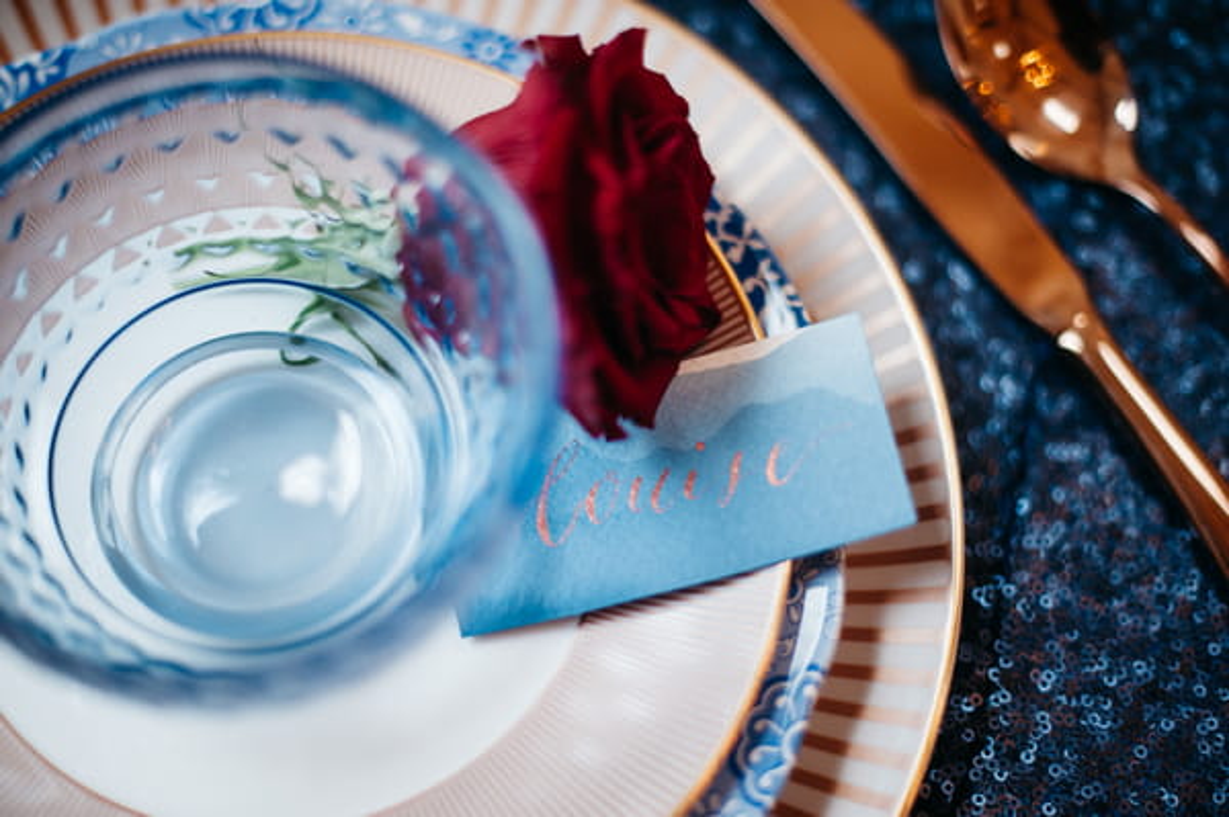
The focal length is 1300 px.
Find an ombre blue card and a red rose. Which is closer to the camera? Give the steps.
Ombre blue card: pixel (707, 484), depth ~ 25.7 cm
Red rose: pixel (609, 218), depth ~ 21.5 cm
Depths: 21.5 < 25.7
Closer: red rose
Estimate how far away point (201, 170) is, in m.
0.251
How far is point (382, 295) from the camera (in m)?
0.266
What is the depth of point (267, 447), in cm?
27.3
